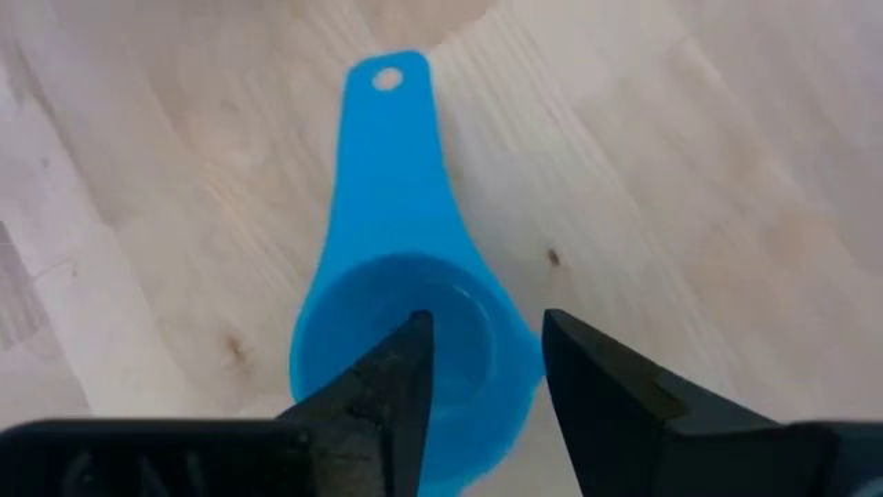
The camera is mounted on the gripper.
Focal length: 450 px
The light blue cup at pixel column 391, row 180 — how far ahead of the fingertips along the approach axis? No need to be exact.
approx. 6 cm
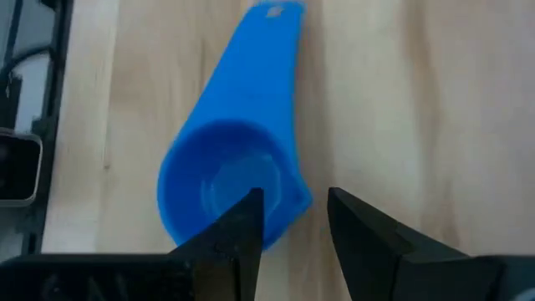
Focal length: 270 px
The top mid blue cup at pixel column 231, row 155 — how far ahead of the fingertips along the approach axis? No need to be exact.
approx. 3 cm
